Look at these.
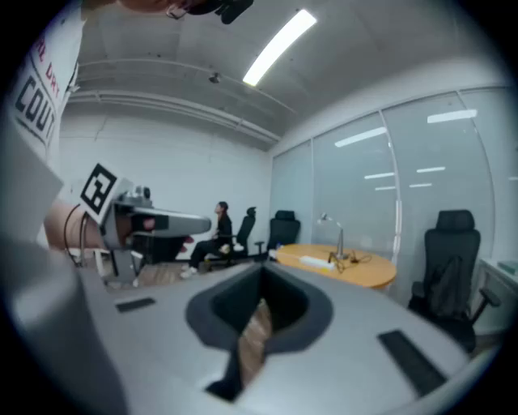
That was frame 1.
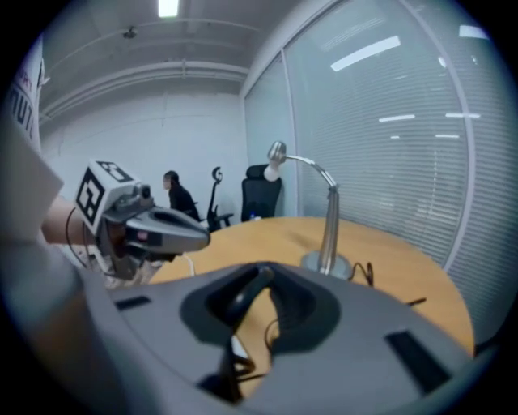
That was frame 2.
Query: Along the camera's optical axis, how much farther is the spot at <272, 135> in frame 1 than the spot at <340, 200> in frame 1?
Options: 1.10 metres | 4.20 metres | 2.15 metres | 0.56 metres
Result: 1.10 metres
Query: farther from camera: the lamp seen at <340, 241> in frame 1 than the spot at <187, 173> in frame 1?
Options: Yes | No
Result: No
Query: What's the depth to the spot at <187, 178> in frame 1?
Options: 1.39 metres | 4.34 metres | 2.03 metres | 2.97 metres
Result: 2.03 metres
